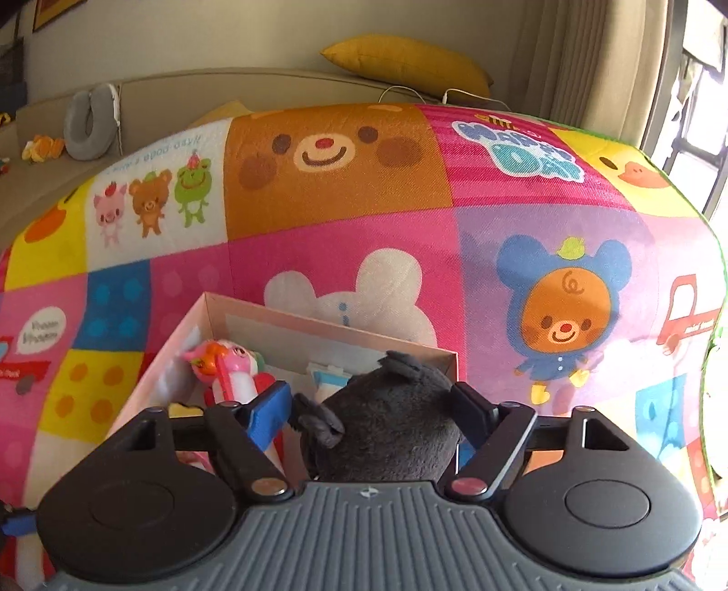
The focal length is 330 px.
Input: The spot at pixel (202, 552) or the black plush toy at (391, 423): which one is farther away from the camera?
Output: The black plush toy at (391, 423)
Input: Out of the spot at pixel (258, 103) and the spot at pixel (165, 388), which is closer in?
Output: The spot at pixel (165, 388)
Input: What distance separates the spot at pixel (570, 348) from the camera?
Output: 26.1 cm
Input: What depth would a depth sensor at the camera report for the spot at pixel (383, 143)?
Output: 26.6 cm
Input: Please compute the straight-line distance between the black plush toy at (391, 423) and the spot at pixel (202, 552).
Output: 9.1 cm
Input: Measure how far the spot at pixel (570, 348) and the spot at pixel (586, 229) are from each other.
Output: 10.4 cm
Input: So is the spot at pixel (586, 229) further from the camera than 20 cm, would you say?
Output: Yep
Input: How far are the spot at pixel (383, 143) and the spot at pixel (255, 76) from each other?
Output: 75.3 cm
